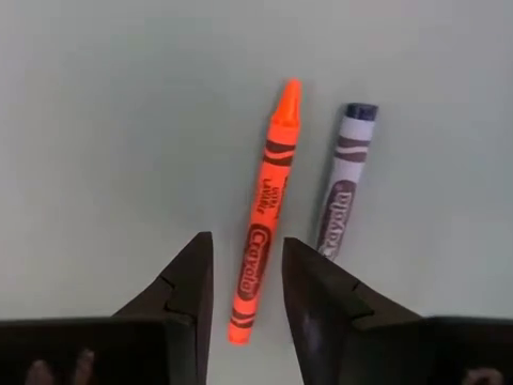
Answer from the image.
1. Which side would I find the blue-grey crayon at 340,198 on relative to my fingers, left or right?
right
2. Determine whether the orange crayon at 268,193 is within 1 cm of the end-effector fingertips. Write 1 for yes and 0 for no.
0
3. Please report the up or down distance, in the wrist camera image, between the gripper's pointing line and the blue-grey crayon at 340,198. [centimetres] Roughly is fine. Just the number. Use signs: + is down.
-2
